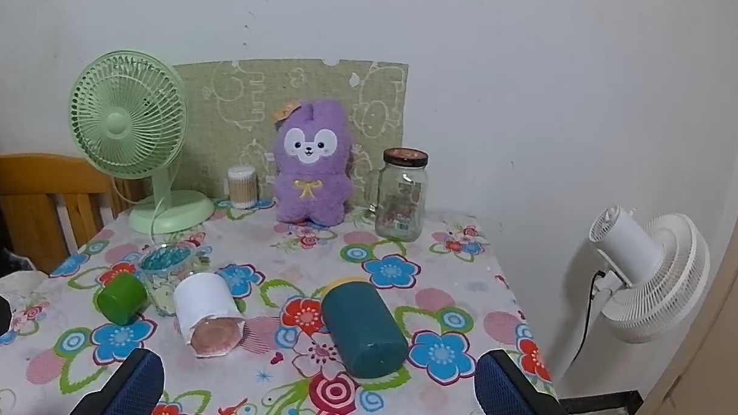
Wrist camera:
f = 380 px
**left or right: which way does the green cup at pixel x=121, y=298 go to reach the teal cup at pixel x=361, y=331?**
right

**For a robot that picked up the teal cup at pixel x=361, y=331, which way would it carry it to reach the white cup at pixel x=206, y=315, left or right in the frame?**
left

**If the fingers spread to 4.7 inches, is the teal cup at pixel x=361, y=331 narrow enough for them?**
Yes

